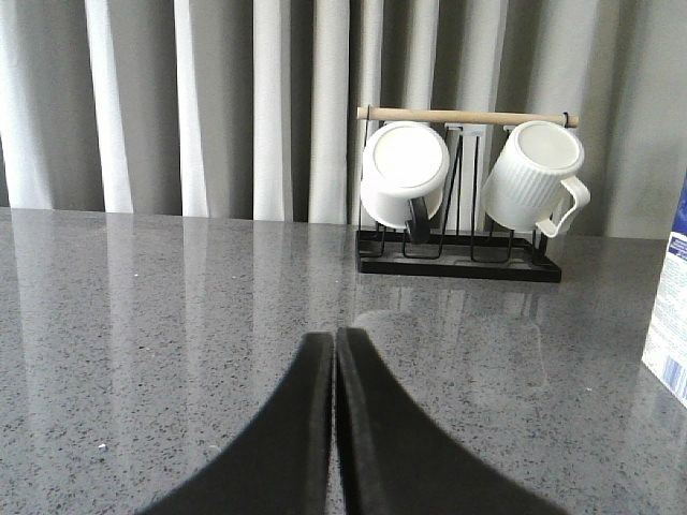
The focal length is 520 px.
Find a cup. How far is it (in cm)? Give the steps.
Position in the image: (540, 160)
Edges: (516, 230), (568, 131)
Apparent size = √((568 − 516)² + (230 − 131)²) = 112 px
Actual size ≈ 11.4 cm
Distance from the camera = focal length × actual size ÷ apparent size = 520 × 11.4 ÷ 112 = 52.9 cm
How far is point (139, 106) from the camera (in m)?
0.751
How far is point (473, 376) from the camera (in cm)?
38.2
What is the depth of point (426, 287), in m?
0.545
